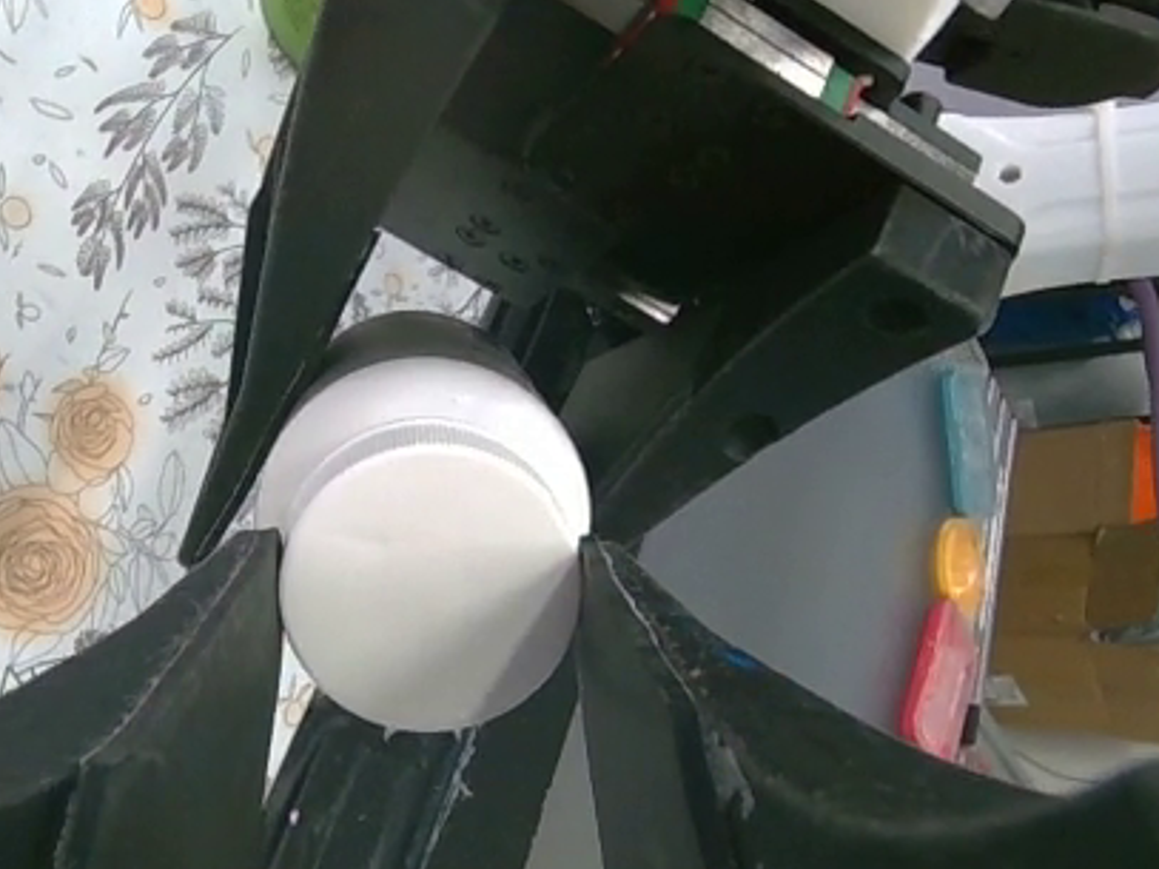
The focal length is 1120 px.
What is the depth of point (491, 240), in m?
0.213
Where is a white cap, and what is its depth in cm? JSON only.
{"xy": [428, 559], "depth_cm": 14.6}
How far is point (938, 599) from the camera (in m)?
0.777
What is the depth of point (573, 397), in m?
0.226
